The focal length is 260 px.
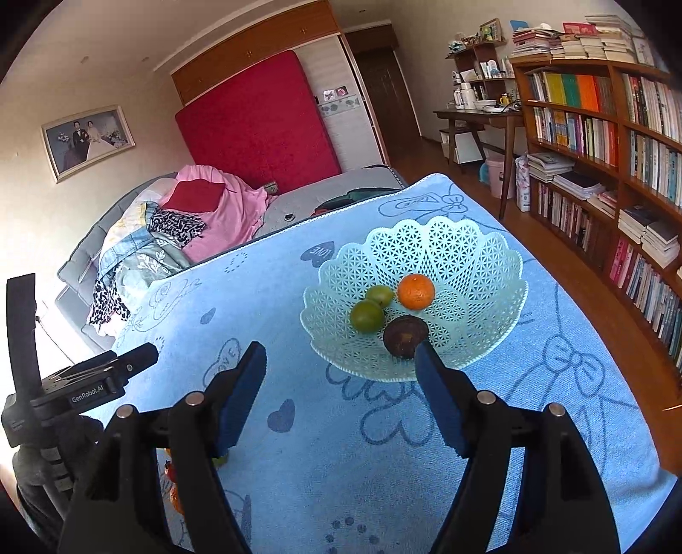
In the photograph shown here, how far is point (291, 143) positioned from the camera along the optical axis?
275.0 cm

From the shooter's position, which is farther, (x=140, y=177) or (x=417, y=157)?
(x=417, y=157)

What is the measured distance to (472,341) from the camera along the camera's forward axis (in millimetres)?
205

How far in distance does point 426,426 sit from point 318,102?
3521 mm

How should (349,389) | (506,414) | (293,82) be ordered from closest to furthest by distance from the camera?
1. (506,414)
2. (349,389)
3. (293,82)

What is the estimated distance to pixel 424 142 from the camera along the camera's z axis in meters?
4.132

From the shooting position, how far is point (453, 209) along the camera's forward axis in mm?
402

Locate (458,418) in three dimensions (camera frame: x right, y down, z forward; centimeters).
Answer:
(3.8, 4.4, 6.8)

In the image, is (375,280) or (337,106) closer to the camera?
(375,280)

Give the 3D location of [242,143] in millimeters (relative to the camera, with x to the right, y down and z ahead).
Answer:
(-1169, -1664, 2756)

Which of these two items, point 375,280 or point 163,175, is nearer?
point 375,280

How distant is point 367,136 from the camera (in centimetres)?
301.5

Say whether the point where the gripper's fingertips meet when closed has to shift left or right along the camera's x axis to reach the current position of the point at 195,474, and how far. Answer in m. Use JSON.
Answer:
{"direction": "left", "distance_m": 0.037}

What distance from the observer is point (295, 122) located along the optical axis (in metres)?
2.611

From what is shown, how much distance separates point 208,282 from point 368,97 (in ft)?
10.893

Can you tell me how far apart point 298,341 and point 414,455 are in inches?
7.36

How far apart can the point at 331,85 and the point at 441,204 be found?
3.203 meters

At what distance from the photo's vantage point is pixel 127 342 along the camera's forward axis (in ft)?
1.401

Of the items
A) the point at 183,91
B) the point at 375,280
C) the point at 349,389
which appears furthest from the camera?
the point at 183,91

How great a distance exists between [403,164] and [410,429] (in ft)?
11.982

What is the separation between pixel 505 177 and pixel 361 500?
185.4cm

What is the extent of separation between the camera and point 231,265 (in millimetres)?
533

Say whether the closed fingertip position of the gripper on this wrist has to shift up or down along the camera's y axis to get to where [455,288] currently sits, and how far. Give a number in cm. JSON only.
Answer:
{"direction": "up", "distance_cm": 2.7}

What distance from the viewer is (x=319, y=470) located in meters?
0.177

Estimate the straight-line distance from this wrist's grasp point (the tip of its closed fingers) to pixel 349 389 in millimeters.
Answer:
123

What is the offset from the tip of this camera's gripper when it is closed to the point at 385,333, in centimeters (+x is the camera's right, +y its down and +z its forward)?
(4.3, 1.2, 10.5)

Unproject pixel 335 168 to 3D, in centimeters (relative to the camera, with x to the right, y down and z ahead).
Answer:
(-3.1, -131.7, 293.2)
